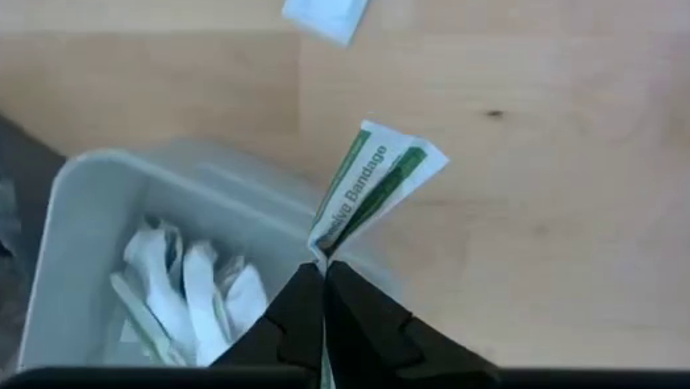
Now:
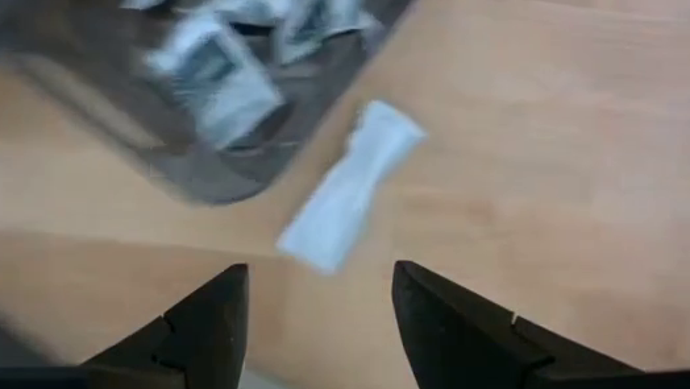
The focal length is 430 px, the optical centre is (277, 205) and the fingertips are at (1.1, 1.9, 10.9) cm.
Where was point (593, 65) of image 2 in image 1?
out of view
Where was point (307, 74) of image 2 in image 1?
out of view
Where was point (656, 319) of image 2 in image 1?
out of view
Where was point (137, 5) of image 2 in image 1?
out of view
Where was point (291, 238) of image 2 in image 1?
[299, 0]
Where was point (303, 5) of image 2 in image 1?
out of view
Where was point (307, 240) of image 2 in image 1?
[316, 0]
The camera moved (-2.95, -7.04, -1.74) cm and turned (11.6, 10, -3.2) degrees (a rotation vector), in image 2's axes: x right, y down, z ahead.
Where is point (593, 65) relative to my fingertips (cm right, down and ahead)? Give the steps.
Match in image 1: out of view, so can't triangulate
Depth by eye ≈ 21.4 cm
Right of the camera ≈ 15.9 cm
Down from the camera ≈ -7.1 cm
Offset = (right, down, depth) - fingertips = (15.9, -7.1, 21.4) - (1.1, 1.9, 10.9) = (14.8, -9.0, 10.5) cm
Would the fingertips close on that exact spot? no
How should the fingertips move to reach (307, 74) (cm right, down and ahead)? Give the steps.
Match in image 1: out of view, so can't triangulate
Depth by eye ≈ 21.2 cm
Right of the camera = (x - centre x) · depth / focal length = (307 - 277) · 21.2 / 430 = 1.5 cm
Down from the camera = (y - centre y) · depth / focal length = (74 - 205) · 21.2 / 430 = -6.5 cm
Offset = (right, down, depth) - fingertips = (1.5, -6.5, 21.2) - (1.1, 1.9, 10.9) = (0.4, -8.4, 10.3) cm
Would the fingertips close on that exact spot? no
